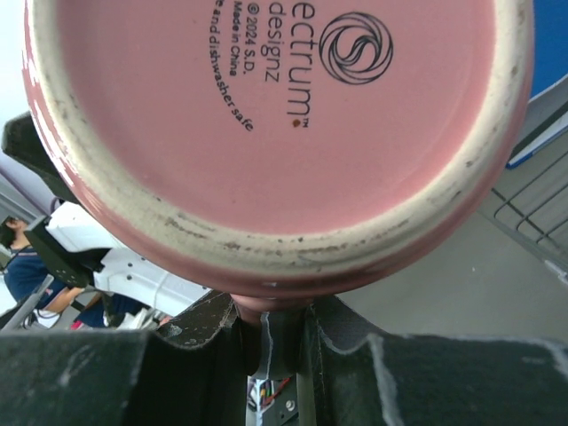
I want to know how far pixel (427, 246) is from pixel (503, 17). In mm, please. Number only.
48
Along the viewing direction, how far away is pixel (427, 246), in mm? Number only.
66
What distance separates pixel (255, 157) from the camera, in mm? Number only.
63
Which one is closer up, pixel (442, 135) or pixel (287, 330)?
pixel (442, 135)
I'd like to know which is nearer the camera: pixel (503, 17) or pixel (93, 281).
pixel (503, 17)
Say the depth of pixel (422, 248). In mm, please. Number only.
65
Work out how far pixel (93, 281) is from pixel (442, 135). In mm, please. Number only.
524
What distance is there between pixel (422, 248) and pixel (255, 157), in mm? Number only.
36
